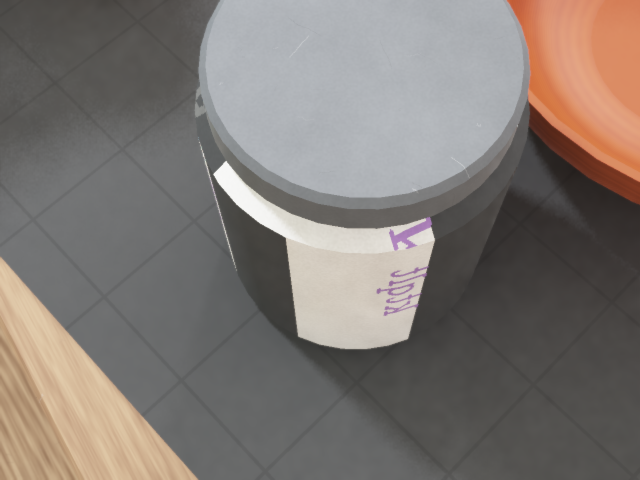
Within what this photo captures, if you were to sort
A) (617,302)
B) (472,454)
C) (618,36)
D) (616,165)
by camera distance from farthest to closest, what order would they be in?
1. (618,36)
2. (617,302)
3. (472,454)
4. (616,165)

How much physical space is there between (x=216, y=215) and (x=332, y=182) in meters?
0.126

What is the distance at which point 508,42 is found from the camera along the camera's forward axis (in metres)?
0.214

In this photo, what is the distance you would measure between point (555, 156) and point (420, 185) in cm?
14.5

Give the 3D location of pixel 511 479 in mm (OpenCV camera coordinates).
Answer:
(62, 78, 280)

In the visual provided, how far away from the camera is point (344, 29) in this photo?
217 mm

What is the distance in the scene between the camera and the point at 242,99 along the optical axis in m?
0.209

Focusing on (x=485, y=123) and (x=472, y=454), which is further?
(x=472, y=454)

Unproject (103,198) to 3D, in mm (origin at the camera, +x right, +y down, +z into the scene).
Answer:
(-81, -15, 322)

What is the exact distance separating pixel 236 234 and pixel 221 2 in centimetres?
6.5

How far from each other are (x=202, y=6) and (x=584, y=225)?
0.578 feet

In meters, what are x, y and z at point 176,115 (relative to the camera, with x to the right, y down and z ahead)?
(-0.056, -0.048, 0.336)

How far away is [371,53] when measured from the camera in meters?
0.214

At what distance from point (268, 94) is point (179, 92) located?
0.458ft

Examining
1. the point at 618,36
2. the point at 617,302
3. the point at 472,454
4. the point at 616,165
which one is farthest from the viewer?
the point at 618,36

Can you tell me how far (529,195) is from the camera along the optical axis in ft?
1.052

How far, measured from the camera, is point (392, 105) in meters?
0.208

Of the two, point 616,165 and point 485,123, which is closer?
point 485,123

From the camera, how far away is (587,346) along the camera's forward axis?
0.297 metres

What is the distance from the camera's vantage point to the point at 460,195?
208mm

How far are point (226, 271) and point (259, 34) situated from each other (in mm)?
114

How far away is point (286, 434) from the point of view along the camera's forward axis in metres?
0.287
